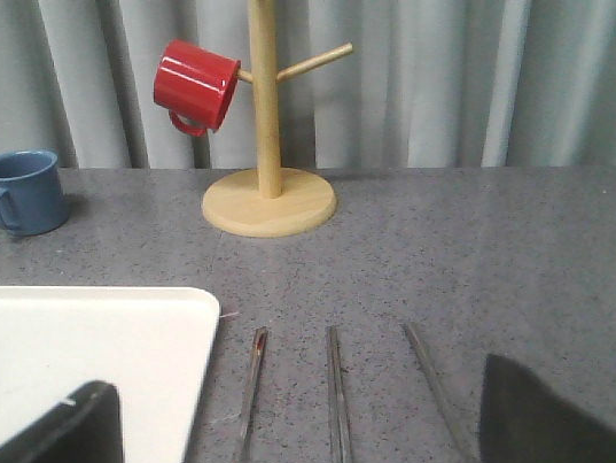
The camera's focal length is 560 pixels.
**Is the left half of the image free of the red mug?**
no

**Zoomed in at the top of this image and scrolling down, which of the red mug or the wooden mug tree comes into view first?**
the red mug

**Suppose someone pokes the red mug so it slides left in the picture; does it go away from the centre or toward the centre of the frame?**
away from the centre

